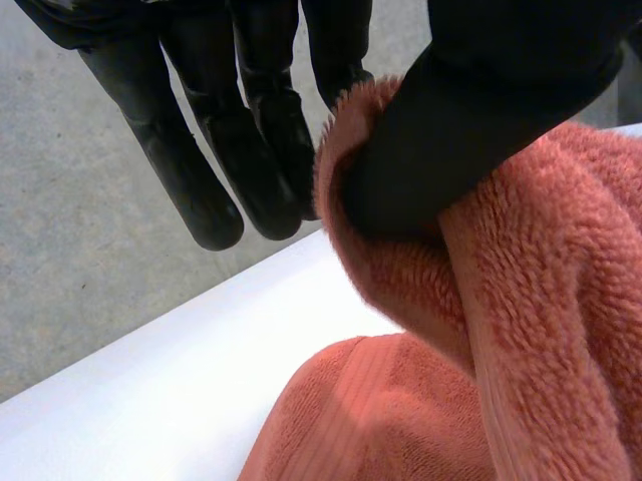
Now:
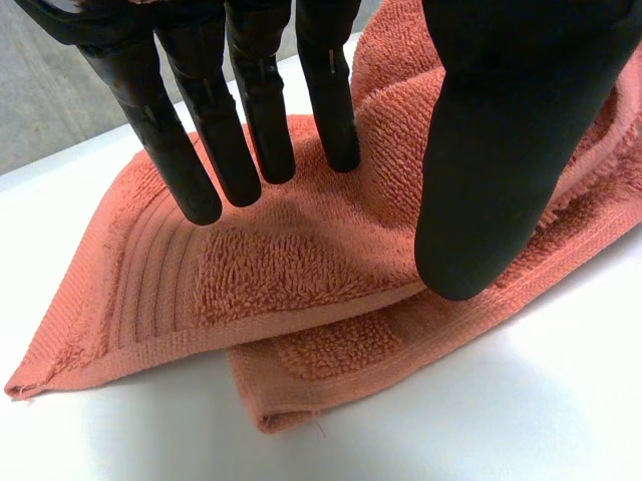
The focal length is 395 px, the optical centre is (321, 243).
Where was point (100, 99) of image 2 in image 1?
[244, 242]
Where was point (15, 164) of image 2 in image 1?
[179, 301]
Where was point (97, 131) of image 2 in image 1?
[240, 268]
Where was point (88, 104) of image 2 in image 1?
[235, 247]
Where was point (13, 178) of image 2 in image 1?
[179, 322]
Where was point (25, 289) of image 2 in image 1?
out of view
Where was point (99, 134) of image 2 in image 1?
[242, 271]
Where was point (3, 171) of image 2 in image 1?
[170, 308]
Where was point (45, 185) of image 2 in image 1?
[206, 343]
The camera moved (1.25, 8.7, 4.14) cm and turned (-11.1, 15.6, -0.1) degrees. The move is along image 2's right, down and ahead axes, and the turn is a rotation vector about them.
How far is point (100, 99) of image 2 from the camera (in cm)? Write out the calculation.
In image 1: (244, 242)
Lens distortion: small
Without the rotation = (244, 242) rotated by (11.1, -15.6, 0.1) degrees = (120, 160)
Disparity in y = 160 - 99 = 61 px
Pixels from centre = 160 - 243 = -83 px
Depth = (focal length * move down - pixels from centre * move ahead) / disparity = (395 * 8.7 - (-83) * 4.14) / 61 = (3436.5 - (-343.62)) / 61 = 3780.12 / 61 = 62.0 cm
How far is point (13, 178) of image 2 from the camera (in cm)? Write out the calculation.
In image 1: (179, 322)
Lens distortion: small
Without the rotation = (179, 322) rotated by (11.1, -15.6, 0.1) degrees = (45, 250)
Disparity in y = 250 - 178 = 72 px
Pixels from centre = 250 - 243 = 7 px
Depth = (focal length * move down - pixels from centre * move ahead) / disparity = (395 * 8.7 - 7 * 4.14) / 72 = (3436.5 - 28.98) / 72 = 3407.52 / 72 = 47.3 cm
